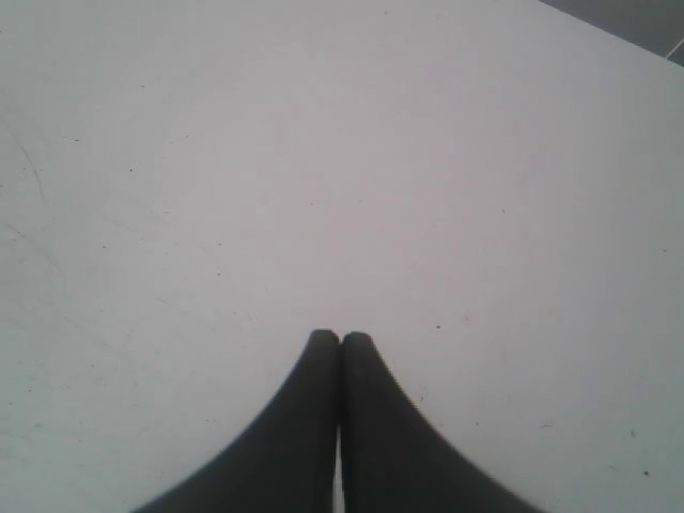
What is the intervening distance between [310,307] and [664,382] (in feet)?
0.675

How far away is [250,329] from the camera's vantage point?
26.5cm

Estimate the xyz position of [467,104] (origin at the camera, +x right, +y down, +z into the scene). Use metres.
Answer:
(0.091, -0.093, 0.377)

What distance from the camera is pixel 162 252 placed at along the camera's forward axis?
275 millimetres

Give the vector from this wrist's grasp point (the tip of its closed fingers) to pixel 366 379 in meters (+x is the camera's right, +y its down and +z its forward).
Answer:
(0.005, -0.006, -0.027)

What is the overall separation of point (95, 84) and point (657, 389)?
0.369 m

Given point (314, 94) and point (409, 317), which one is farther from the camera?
point (314, 94)

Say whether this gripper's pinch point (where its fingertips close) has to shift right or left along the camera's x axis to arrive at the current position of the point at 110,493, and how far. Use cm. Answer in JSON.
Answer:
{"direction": "left", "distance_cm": 9.5}

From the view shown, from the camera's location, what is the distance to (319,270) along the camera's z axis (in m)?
0.289

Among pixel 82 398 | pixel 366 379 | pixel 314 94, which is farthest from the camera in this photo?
pixel 314 94

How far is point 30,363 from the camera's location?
0.237 m

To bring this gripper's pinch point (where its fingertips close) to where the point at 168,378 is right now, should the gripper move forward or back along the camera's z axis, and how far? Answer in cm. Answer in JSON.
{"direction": "forward", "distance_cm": 12.6}

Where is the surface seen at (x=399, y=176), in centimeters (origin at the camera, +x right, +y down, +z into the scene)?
(3.7, -3.6, 33.2)

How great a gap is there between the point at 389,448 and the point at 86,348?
213mm

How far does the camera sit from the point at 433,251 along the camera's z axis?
311mm

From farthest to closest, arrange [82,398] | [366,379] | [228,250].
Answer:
[228,250] → [82,398] → [366,379]

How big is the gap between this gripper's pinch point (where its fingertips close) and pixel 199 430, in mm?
145

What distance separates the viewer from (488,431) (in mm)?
266

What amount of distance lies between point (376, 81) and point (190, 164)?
14.5 centimetres

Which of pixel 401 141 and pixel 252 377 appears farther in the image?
pixel 401 141

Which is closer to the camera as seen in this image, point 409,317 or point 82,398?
point 82,398

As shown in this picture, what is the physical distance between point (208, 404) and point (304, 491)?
0.198m

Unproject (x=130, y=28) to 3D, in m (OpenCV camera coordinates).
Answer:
(-0.136, -0.134, 0.345)

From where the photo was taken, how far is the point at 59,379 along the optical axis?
23.6cm

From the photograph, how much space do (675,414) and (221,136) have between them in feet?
0.993

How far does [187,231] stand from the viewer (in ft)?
0.932

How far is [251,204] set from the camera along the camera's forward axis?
0.300 m
